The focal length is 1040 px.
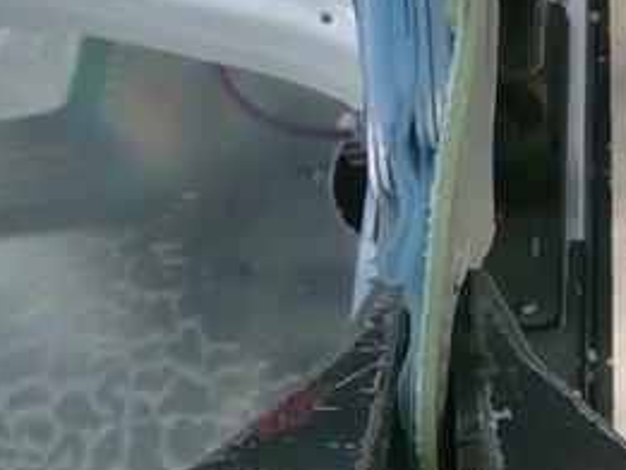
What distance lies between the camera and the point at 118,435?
615mm

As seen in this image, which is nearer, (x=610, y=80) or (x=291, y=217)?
(x=610, y=80)

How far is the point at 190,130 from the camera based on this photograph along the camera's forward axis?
683 millimetres

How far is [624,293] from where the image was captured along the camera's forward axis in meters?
0.520

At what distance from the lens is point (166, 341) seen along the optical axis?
0.626 meters

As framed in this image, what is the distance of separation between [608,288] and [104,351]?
0.299 m

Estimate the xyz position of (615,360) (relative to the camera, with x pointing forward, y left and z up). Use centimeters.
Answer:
(50.9, -15.1, -6.3)

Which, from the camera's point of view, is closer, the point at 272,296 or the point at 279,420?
the point at 279,420

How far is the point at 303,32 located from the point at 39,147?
34.8 cm

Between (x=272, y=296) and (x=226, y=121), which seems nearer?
(x=272, y=296)

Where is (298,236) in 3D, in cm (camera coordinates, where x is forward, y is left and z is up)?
(61.5, 0.6, 0.0)

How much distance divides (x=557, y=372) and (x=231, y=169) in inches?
9.76

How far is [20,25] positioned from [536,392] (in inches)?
15.29

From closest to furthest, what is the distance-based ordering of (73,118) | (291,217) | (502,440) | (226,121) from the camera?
(502,440) < (291,217) < (226,121) < (73,118)

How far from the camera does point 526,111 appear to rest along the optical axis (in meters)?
0.537

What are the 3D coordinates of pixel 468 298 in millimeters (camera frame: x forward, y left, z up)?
(126, -19, -8)

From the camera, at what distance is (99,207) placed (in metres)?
0.691

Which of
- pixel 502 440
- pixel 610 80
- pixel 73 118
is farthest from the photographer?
pixel 73 118

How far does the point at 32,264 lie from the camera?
696mm

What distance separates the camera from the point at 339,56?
44.4 cm

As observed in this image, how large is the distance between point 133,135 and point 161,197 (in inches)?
2.25

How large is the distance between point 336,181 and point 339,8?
0.607ft

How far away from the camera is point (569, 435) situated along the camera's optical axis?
0.285 ft
